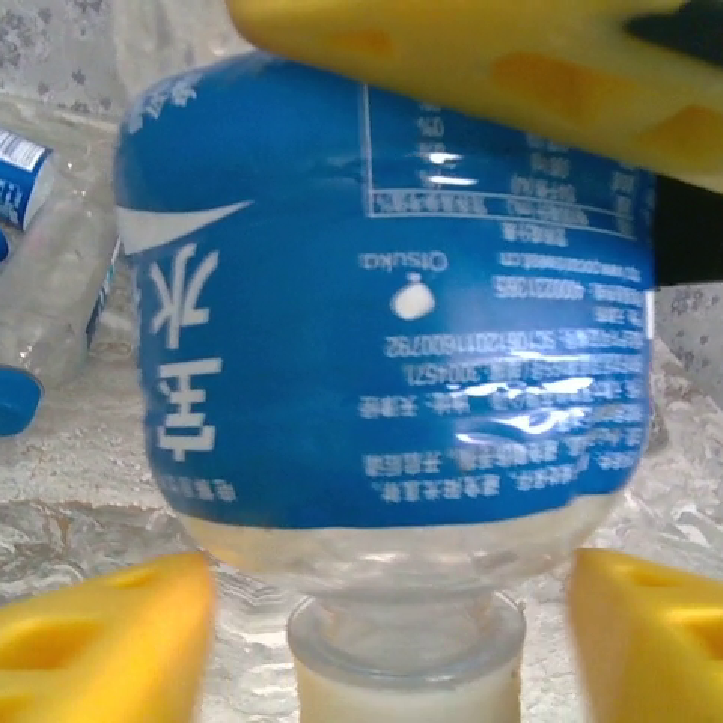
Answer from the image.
### Are the robot's fingers to the left of the blue cap near (2, 399)?
Options: No | Yes
No

### Which horizontal direction must the blue-capped bottle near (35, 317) itself travel to be centred in the picture?
Options: left | right
right

